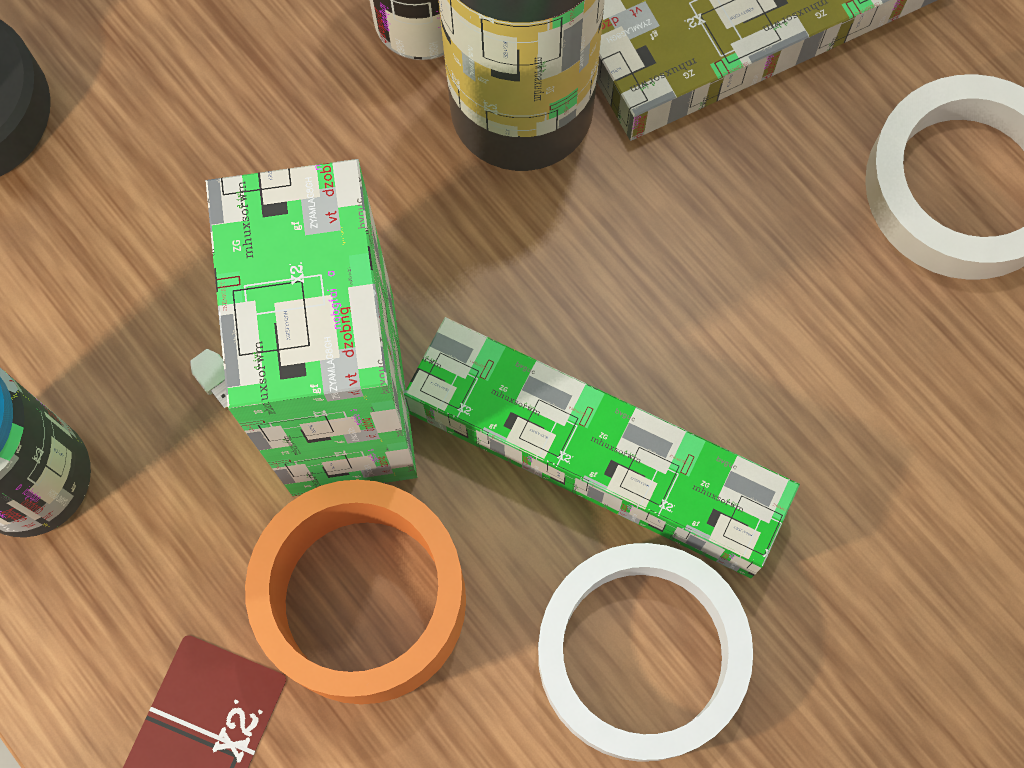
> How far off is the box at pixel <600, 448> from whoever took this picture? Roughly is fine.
about 684 mm
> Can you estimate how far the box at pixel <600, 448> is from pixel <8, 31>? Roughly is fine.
about 373 mm
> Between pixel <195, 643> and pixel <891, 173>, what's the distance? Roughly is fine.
about 413 mm
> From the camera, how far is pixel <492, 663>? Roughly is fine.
about 695 mm
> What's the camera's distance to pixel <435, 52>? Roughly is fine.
about 775 mm
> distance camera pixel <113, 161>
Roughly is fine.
about 770 mm
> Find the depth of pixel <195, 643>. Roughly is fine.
about 698 mm
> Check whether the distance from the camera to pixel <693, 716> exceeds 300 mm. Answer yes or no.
yes
